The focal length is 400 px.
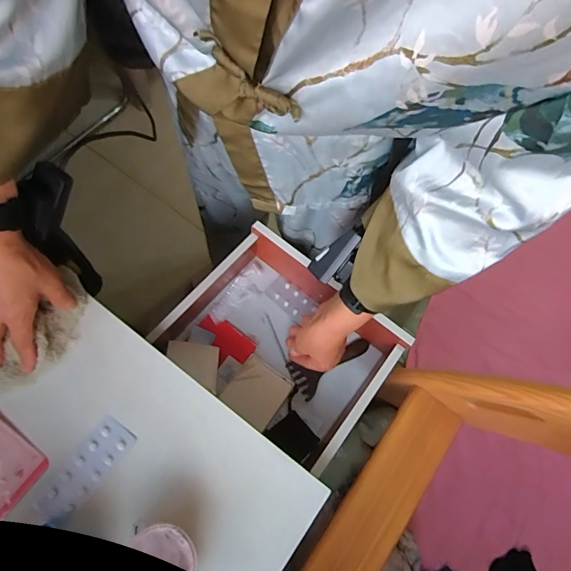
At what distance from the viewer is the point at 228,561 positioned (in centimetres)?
40.1

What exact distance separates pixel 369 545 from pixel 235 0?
538mm

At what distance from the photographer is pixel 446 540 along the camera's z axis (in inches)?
25.90

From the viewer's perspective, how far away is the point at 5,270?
1.202ft

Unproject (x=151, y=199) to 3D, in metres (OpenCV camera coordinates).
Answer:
(-0.446, -0.286, 1.330)

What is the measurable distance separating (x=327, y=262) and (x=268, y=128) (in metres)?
0.174

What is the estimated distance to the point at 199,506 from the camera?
1.391 feet

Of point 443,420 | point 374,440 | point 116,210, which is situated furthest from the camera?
point 116,210

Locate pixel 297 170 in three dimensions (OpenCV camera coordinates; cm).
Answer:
(1.2, -11.3, 39.3)

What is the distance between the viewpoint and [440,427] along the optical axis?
1.691 feet

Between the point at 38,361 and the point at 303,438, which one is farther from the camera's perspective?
the point at 303,438

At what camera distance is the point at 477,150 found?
0.840 ft

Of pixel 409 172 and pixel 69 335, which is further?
pixel 69 335

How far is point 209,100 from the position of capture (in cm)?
29.1

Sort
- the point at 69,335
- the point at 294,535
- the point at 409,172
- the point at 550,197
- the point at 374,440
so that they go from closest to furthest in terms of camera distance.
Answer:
the point at 550,197
the point at 409,172
the point at 294,535
the point at 69,335
the point at 374,440

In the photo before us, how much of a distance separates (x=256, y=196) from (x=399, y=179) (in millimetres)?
171

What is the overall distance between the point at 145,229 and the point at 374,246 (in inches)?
43.48

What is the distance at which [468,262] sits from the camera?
1.100 ft

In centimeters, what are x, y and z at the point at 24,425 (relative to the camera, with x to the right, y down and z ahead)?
(-28.5, 15.3, 43.7)

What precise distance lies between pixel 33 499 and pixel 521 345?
0.836 m

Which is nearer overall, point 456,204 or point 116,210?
point 456,204

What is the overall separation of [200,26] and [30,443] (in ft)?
1.441

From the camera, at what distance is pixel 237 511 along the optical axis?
426 mm
